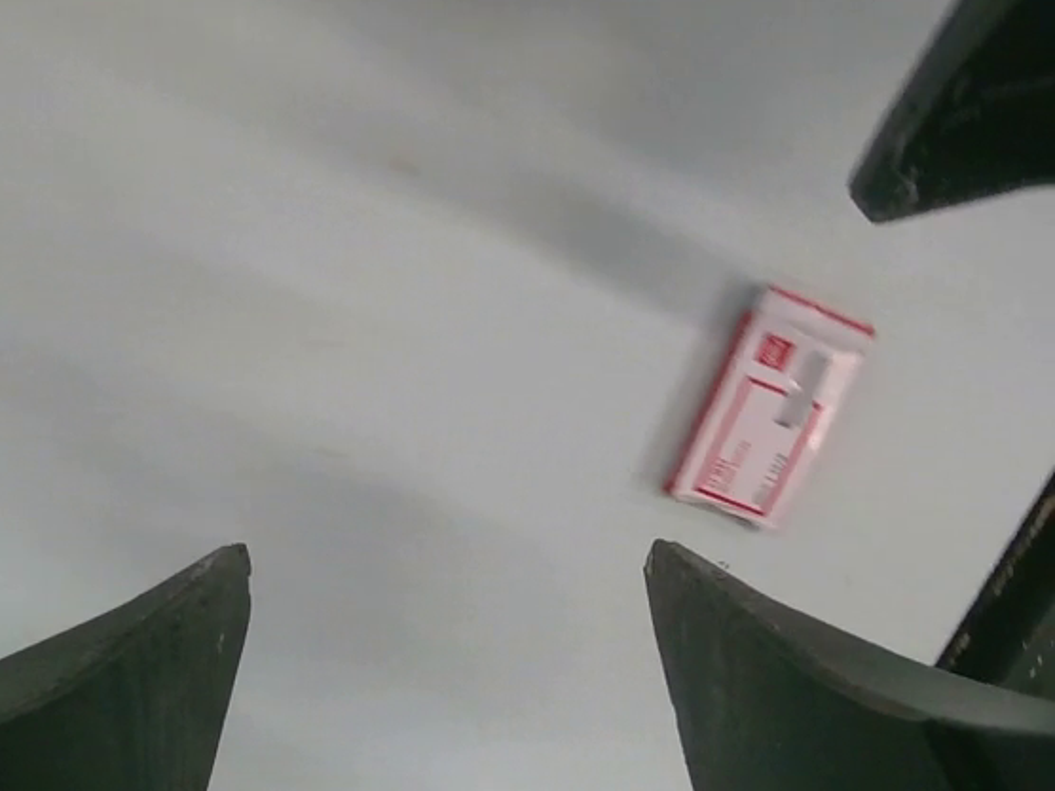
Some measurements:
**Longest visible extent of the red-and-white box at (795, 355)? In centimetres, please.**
7.9 cm

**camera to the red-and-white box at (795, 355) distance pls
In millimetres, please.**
255 mm

